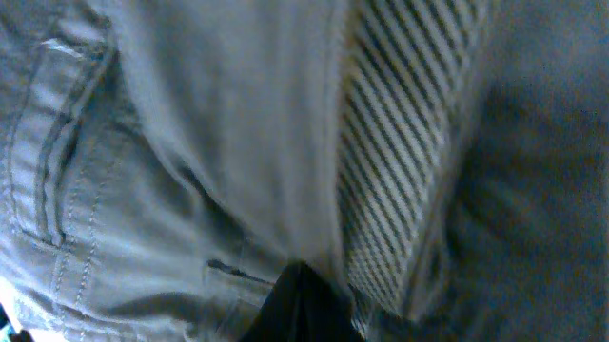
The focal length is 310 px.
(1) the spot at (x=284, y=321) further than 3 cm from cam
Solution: Yes
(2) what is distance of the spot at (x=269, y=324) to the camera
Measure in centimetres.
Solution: ~5.9 cm
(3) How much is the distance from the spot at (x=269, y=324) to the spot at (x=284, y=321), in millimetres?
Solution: ~3 mm
